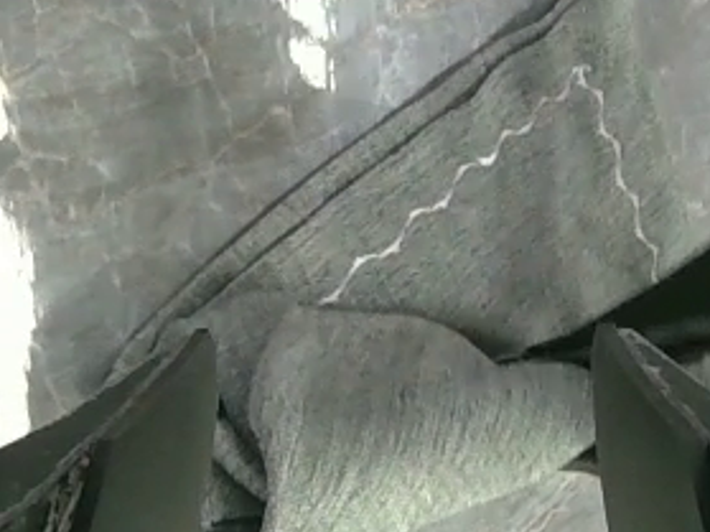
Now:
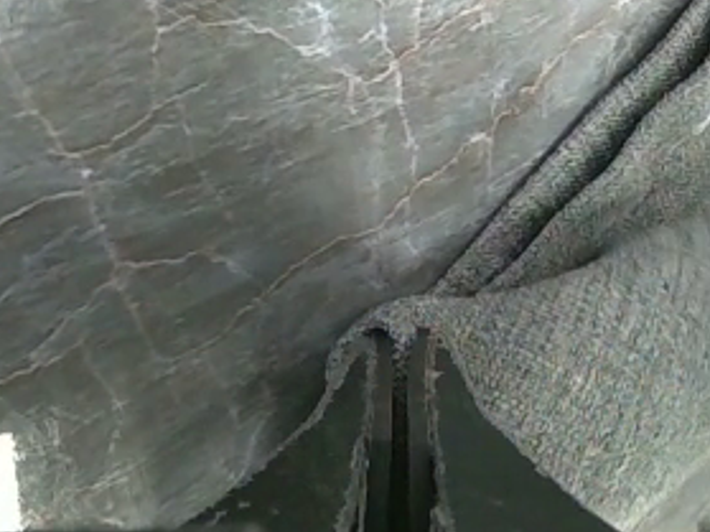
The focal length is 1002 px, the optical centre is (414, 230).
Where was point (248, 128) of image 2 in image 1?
[101, 76]
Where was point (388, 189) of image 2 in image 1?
[212, 135]
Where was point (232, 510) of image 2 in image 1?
on the gripper
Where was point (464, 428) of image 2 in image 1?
on the gripper
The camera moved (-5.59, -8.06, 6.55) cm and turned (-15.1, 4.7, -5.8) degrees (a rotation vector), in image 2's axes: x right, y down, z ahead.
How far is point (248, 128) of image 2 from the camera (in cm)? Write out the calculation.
In image 1: (101, 76)
Lens distortion: small
Without the rotation = (101, 76) rotated by (15.1, -4.7, 5.8) degrees = (10, -263)
Disparity in y = -263 - 128 = -391 px
Pixels from centre = -263 - 230 = -493 px
Depth = (focal length * move down - pixels from centre * move ahead) / disparity = (1002 * (-8.06) - (-493) * 6.55) / (-391) = (-8076.12 - (-3229.15)) / (-391) = -4846.97 / (-391) = 12.4 cm
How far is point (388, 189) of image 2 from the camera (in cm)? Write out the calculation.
In image 1: (212, 135)
Lens distortion: small
Without the rotation = (212, 135) rotated by (15.1, -4.7, 5.8) degrees = (134, -177)
Disparity in y = -177 - 189 = -366 px
Pixels from centre = -177 - 230 = -407 px
Depth = (focal length * move down - pixels from centre * move ahead) / disparity = (1002 * (-8.06) - (-407) * 6.55) / (-366) = (-8076.12 - (-2665.85)) / (-366) = -5410.27 / (-366) = 14.8 cm
